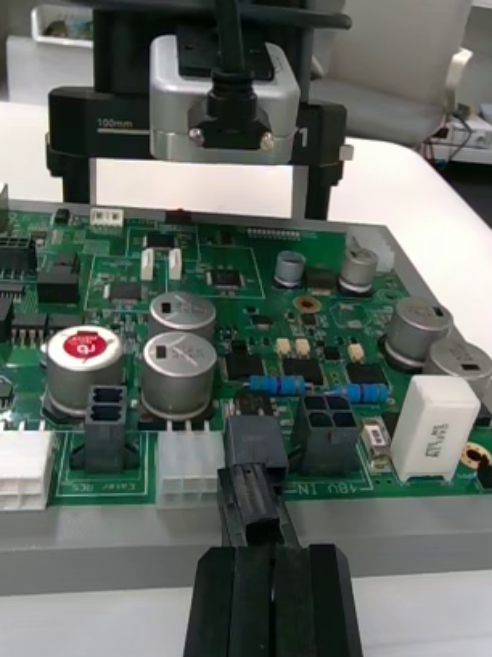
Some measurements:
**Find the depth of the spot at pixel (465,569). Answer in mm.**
Around 143 mm

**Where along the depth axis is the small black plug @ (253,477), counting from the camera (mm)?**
Around 127 mm

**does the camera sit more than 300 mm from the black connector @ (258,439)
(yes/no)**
No

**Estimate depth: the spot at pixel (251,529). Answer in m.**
Around 0.115 m

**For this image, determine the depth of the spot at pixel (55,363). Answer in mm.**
Around 148 mm

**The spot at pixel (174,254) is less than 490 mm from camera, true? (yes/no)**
Yes

